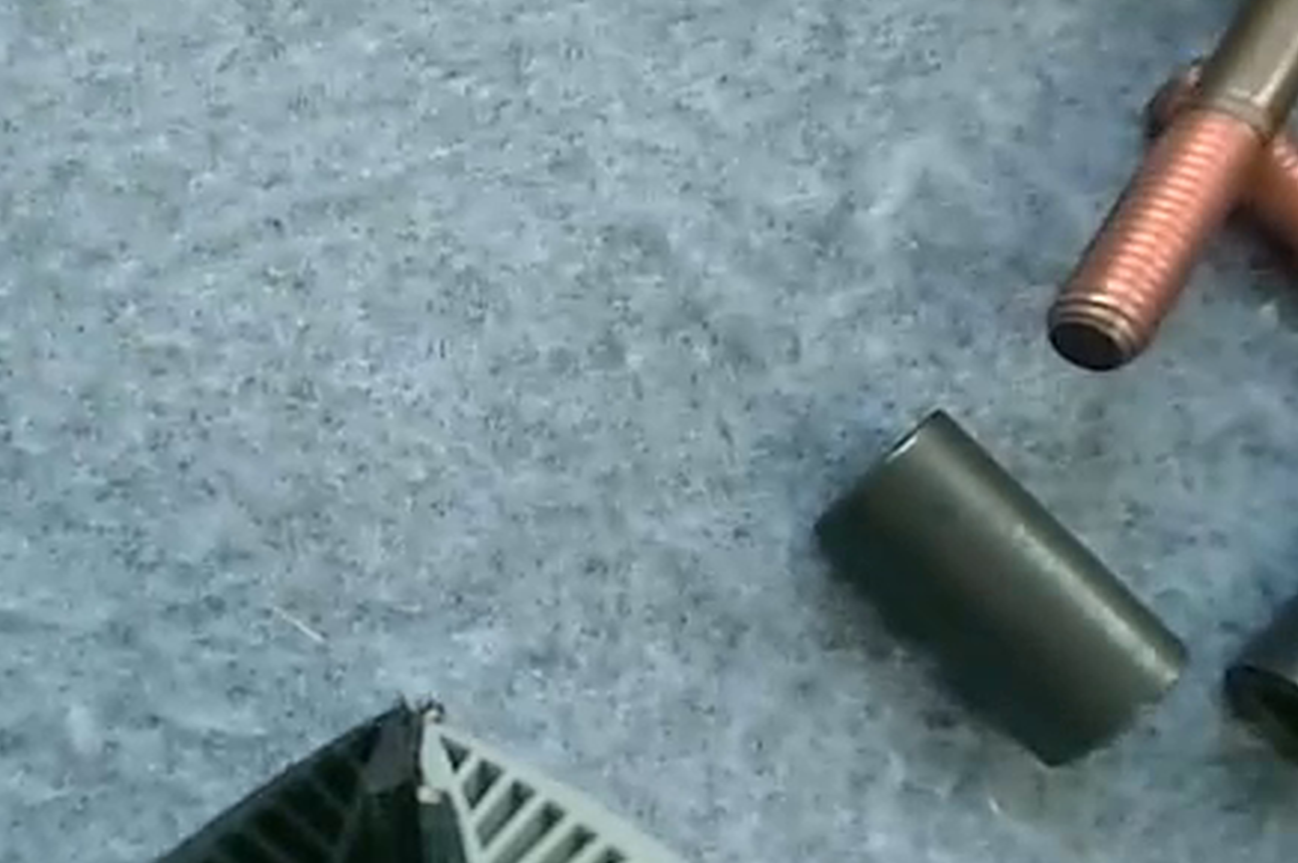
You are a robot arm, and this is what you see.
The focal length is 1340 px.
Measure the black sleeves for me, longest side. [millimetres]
33
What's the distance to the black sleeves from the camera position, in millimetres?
127
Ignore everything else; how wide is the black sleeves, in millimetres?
16
